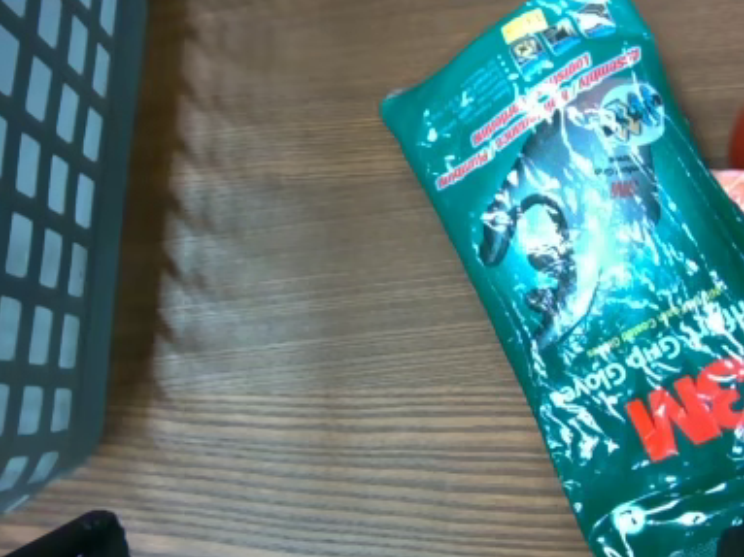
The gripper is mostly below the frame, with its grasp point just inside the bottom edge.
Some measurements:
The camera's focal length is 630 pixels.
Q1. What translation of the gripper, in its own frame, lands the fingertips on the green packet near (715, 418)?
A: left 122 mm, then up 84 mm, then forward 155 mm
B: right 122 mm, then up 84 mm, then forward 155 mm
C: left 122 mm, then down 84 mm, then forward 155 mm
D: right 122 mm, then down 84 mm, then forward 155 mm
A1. D: right 122 mm, then down 84 mm, then forward 155 mm

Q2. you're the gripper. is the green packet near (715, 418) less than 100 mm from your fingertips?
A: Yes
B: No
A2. B: No

